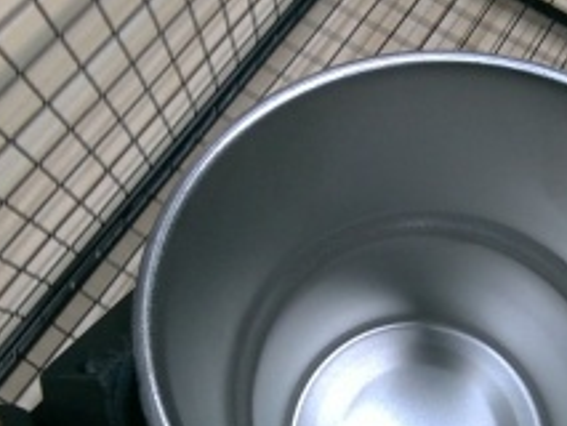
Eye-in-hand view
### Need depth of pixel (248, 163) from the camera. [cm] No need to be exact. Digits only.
8

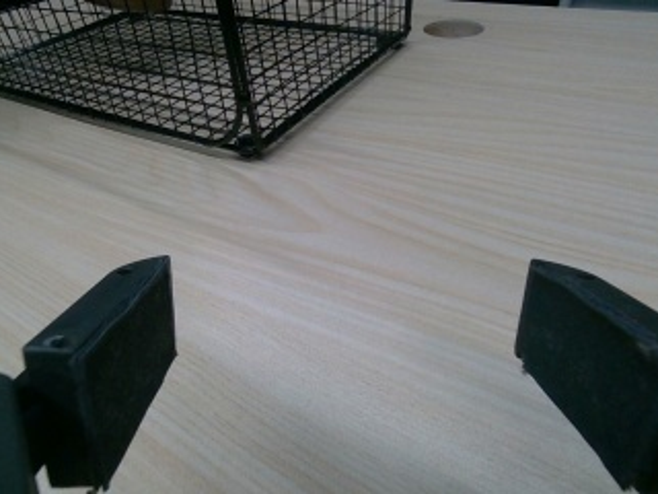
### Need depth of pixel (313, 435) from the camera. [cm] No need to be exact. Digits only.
13

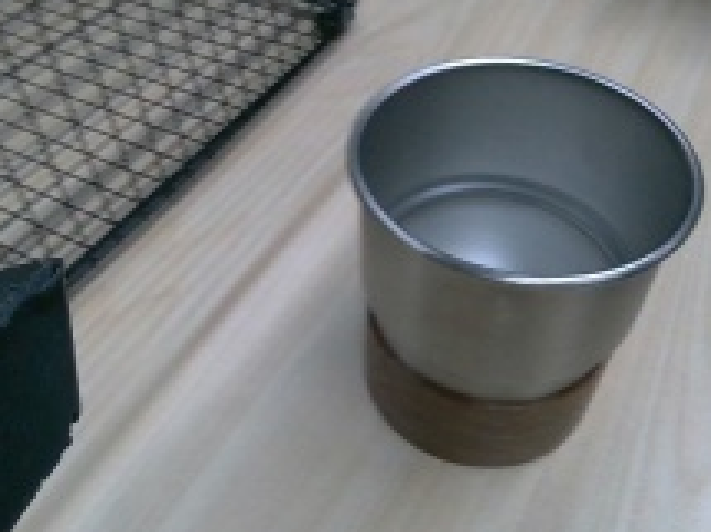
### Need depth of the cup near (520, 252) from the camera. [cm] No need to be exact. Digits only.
20

